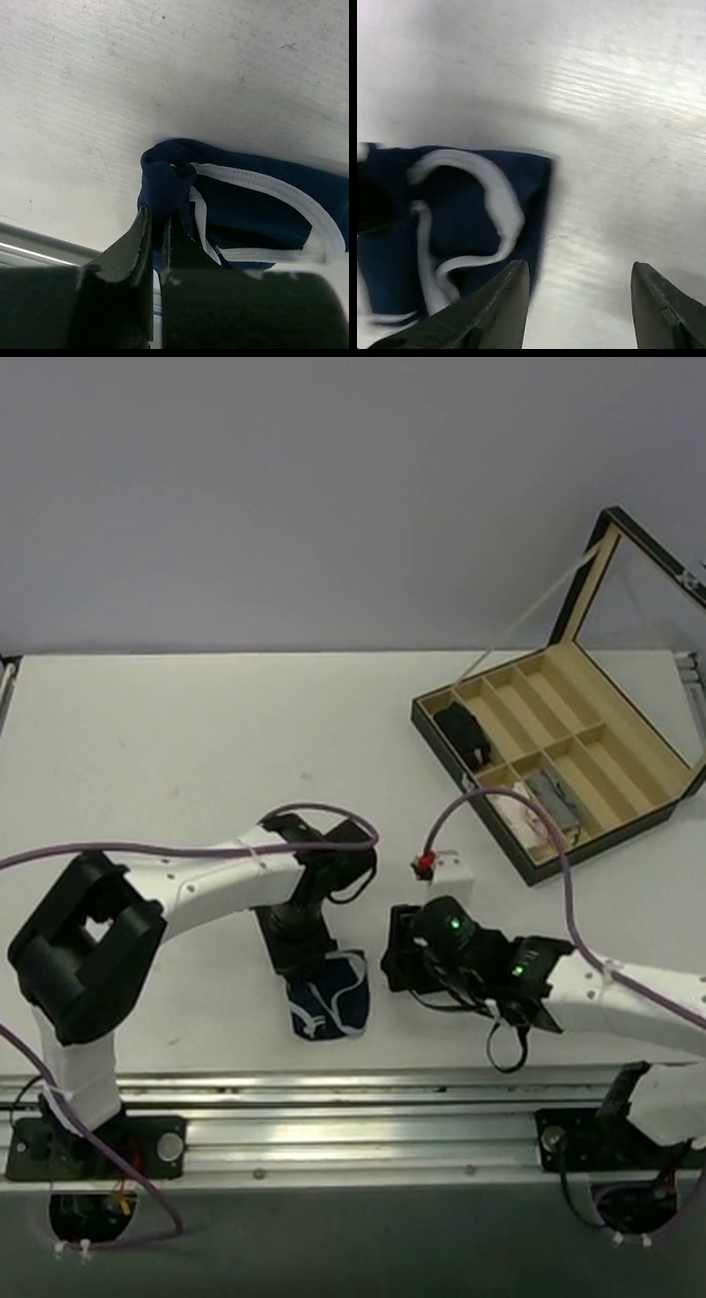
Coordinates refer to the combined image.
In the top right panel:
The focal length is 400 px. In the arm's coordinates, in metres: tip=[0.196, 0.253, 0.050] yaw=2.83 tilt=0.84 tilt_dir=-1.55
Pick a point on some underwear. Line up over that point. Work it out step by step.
Underwear: at (459, 224)
Spot straight below the gripper: (607, 244)
Gap right in the image ≈ -0.075 m
Gap up in the image ≈ 0.007 m
Image right, in the arm's axes = (cos(yaw), sin(yaw)) = (cos(2.83), sin(2.83)) = (-0.952, 0.307)
Image up, in the arm's axes = (-sin(yaw), cos(yaw)) = (-0.307, -0.952)
Move = gap right × image right + gap up × image up = -0.075 × (-0.952, 0.307) + 0.007 × (-0.307, -0.952) = (0.069, -0.030) m
New position = tip + move = (0.196, 0.253) + (0.069, -0.030) = (0.265, 0.223) m
Length of the move = √(0.069² + (-0.030)²) = 0.075 m
Lined up before moving (within 0.02 m)? 0.075 ≥ 0.02, so no
